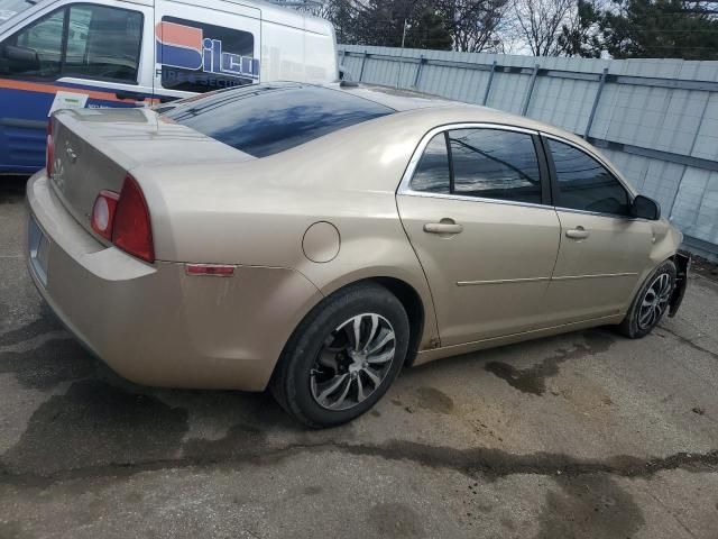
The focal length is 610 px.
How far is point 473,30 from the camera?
101 ft

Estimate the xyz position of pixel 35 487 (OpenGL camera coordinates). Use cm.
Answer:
(-117, -79, -220)

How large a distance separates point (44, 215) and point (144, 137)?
1.85 ft

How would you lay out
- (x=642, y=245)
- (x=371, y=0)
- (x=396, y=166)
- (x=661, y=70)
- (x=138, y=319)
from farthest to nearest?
(x=371, y=0), (x=661, y=70), (x=642, y=245), (x=396, y=166), (x=138, y=319)

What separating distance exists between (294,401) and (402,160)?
1.19 metres

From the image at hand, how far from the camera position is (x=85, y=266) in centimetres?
228

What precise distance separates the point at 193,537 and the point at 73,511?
43 centimetres

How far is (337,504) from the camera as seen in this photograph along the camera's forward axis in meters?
2.39

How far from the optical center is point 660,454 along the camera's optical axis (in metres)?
3.25

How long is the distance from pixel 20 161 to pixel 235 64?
91.5 inches

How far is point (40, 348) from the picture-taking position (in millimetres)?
3092

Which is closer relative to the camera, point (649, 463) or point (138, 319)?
point (138, 319)

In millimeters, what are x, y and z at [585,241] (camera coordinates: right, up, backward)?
(1377, 167, -3691)

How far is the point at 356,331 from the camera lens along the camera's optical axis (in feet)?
8.80

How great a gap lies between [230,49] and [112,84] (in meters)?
1.30

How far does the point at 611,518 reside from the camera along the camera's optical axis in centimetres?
266

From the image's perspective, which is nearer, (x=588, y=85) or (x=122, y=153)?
(x=122, y=153)

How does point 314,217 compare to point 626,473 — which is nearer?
point 314,217

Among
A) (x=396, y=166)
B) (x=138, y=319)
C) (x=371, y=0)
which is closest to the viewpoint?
(x=138, y=319)

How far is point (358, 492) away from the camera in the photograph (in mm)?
2477

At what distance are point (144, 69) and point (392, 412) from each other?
4.45 metres

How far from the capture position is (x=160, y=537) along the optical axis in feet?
6.83

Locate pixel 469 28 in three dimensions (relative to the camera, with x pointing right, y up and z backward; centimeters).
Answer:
(557, 1212, -3053)
